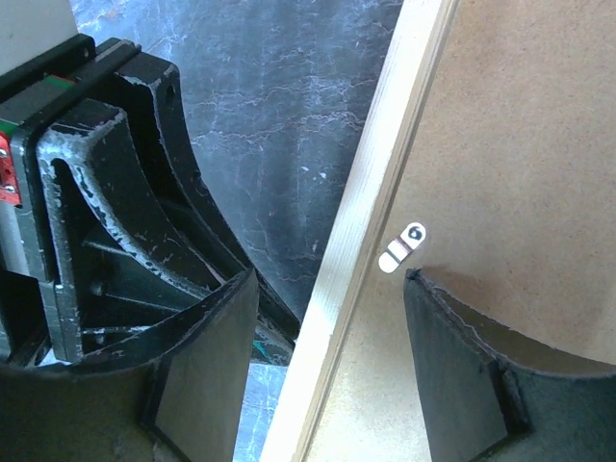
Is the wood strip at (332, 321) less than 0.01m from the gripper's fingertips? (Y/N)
N
